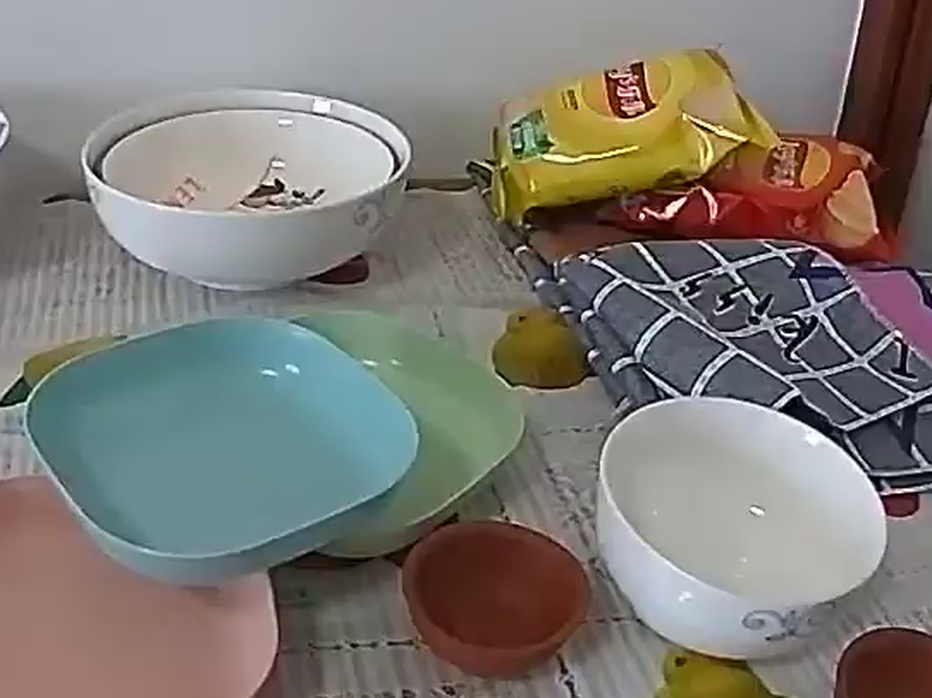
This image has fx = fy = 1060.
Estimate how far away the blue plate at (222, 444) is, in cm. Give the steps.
True size ~ 13.9 cm
Edge pixels: (67, 501), (383, 386)
Size in the image = sqrt((383 - 67)**2 + (501 - 386)**2) = 336 px
Distance from the camera = focal length * true size / size in the image = 1060 * 13.9 / 336 = 43.9 cm
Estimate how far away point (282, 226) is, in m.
0.553
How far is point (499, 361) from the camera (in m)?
0.566
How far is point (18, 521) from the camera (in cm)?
42.7
